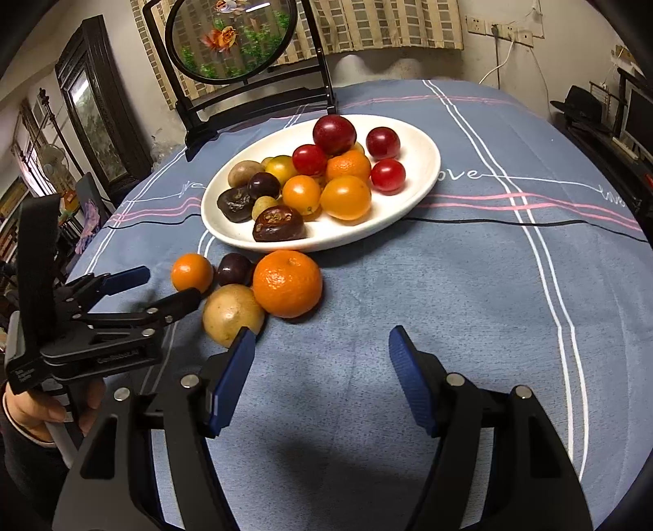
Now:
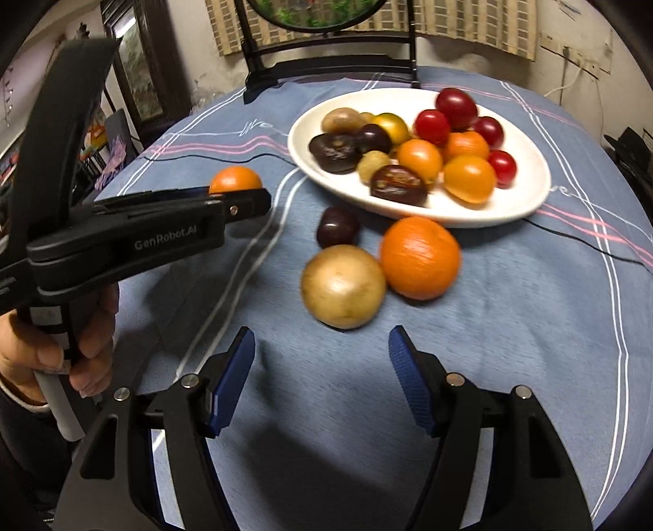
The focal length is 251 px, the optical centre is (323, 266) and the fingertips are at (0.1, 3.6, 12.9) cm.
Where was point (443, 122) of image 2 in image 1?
[314, 154]
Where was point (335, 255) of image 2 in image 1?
[218, 294]
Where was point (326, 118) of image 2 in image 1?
[230, 174]
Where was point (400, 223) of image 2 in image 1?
[263, 259]
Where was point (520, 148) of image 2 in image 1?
[419, 147]
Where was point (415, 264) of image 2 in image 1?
[267, 291]
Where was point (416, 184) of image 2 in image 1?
[289, 219]
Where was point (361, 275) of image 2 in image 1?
[234, 307]
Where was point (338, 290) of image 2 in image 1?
[219, 320]
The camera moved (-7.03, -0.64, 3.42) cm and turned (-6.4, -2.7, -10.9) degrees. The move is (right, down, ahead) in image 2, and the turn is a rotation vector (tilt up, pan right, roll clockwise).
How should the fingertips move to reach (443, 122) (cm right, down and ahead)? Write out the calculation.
Same point in image 1: (314, 154)
Lens distortion: too large to triangulate
Depth by eye: about 15.6 cm
Right of the camera: about 9.3 cm
Down from the camera: about -11.2 cm
From the fingertips = (right, down, depth) - fingertips = (9.3, -11.2, 15.6) - (0.1, 3.6, 12.9) = (9.2, -14.8, 2.7) cm
Between the fingers? no
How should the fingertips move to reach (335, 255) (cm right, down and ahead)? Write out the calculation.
Same point in image 1: (218, 294)
Lens distortion: too large to triangulate
Depth by eye: about 13.0 cm
Right of the camera = (x - centre x) * depth / focal length = (335 - 323) * 13.0 / 251 = 0.6 cm
Down from the camera = (y - centre y) * depth / focal length = (255 - 266) * 13.0 / 251 = -0.6 cm
From the fingertips = (right, down, depth) - fingertips = (0.6, -0.6, 13.0) - (0.1, 3.6, 12.9) = (0.5, -4.2, 0.1) cm
Between the fingers? no
